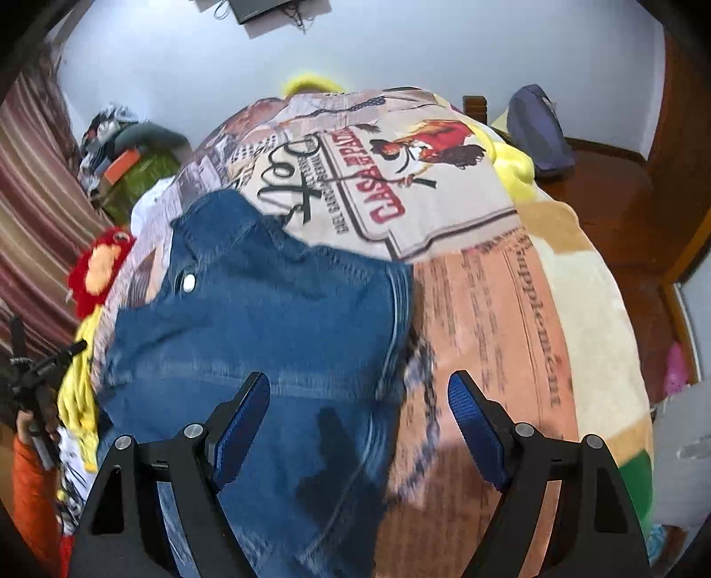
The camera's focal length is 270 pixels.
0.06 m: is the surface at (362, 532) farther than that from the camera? Yep
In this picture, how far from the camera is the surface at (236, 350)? Approx. 0.214 m
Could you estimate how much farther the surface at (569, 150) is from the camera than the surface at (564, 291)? Approx. 0.677 m
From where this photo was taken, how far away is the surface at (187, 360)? Approx. 0.237 m
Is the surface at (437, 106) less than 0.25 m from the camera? Nope
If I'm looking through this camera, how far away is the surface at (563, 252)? Approx. 0.206 m
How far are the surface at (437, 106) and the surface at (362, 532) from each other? Approx. 0.650 m
